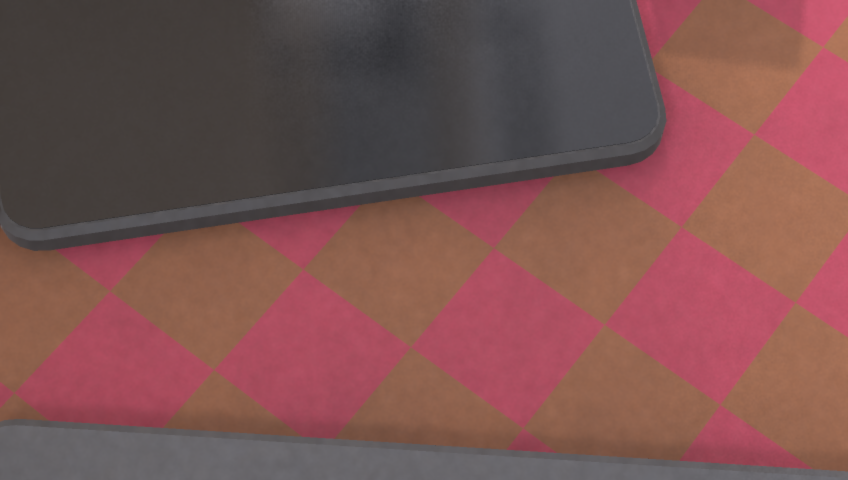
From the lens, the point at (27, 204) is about 14 in away.
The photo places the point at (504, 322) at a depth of 13 in.
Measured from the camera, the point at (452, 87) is 14 in away.
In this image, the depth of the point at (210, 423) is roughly 13 in.
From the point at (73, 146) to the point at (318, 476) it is 4 in.
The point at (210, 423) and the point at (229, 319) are 1 in apart.
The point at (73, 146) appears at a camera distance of 14 in.
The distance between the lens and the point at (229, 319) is 13 in.
